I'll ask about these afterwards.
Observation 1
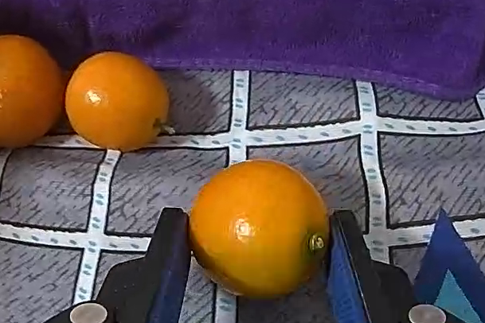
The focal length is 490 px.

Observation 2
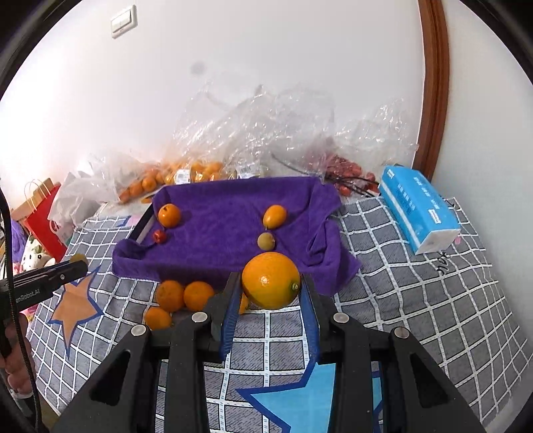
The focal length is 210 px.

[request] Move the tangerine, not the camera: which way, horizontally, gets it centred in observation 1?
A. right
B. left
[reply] A.
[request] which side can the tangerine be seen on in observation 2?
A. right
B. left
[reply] B.
